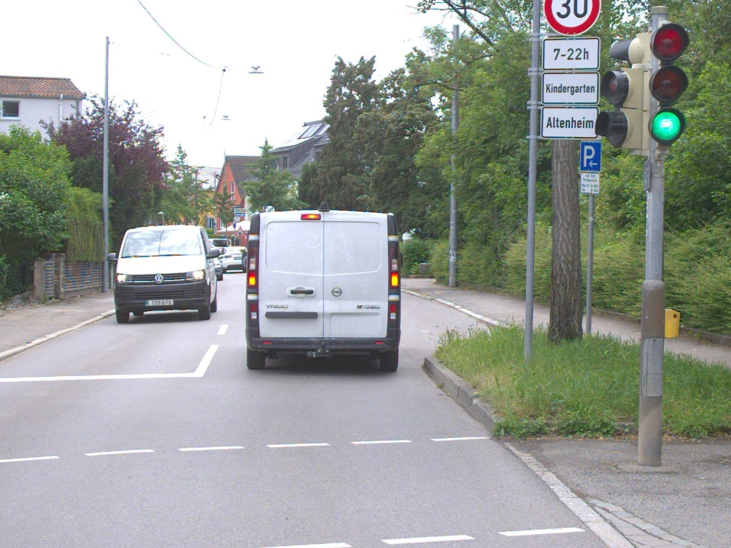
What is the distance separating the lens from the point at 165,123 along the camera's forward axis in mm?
56513

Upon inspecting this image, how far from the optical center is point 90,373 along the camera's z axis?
19.4 meters

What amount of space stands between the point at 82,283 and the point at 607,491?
1361 inches

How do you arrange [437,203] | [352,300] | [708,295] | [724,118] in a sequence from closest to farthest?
[352,300] → [708,295] → [724,118] → [437,203]

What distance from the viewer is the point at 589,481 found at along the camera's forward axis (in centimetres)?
1085

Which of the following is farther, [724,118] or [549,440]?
[724,118]

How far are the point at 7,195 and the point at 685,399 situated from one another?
28.2 m

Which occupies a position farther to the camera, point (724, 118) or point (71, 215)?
point (71, 215)

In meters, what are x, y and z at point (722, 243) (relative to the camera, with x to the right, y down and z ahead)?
(5.63, -0.48, 24.95)

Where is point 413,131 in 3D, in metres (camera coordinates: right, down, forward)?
(2.28, -6.79, 75.76)

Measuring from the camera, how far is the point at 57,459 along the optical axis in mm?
11631

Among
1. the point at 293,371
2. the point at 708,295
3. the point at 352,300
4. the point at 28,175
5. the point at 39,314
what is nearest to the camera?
the point at 352,300

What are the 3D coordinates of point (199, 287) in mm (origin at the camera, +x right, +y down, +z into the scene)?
(-3318, 273, 31736)

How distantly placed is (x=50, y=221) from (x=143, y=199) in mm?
17709

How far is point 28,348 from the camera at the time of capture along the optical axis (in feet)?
78.9

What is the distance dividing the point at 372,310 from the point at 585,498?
8.29 meters

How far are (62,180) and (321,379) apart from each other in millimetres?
22273

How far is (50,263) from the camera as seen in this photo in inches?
1525

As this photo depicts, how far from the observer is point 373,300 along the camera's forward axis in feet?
59.9

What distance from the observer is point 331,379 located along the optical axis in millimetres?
18659

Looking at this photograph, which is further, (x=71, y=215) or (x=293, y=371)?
(x=71, y=215)

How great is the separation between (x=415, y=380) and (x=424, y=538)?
33.5 feet

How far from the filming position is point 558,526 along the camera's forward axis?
9025 mm
